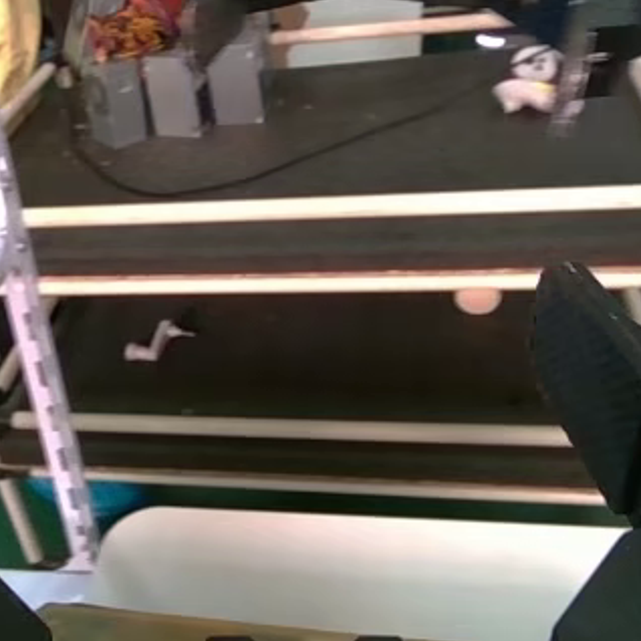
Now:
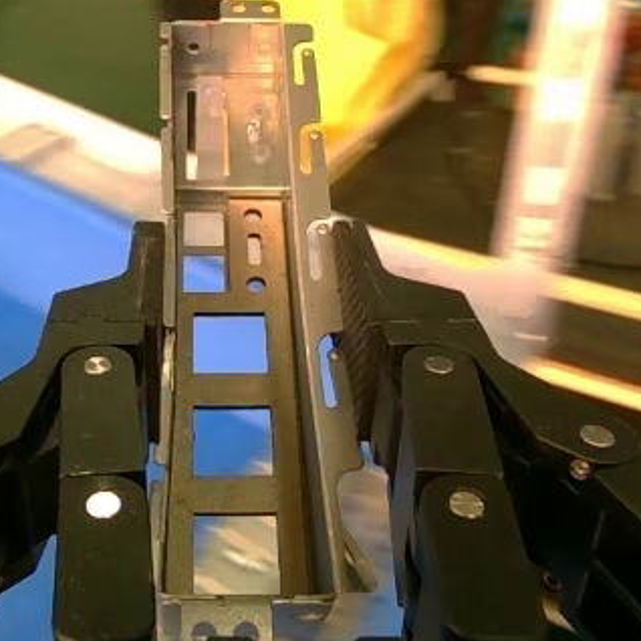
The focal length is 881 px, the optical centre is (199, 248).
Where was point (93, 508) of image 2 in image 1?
on the gripper
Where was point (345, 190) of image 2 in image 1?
out of view
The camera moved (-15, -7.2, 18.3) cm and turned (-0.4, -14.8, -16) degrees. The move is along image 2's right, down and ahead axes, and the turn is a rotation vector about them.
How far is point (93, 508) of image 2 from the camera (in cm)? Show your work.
Same point in image 1: it moves with the camera, so can't triangulate
Depth ≈ 9.3 cm
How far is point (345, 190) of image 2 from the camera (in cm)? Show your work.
Same point in image 1: out of view, so can't triangulate
Depth ≈ 126.6 cm
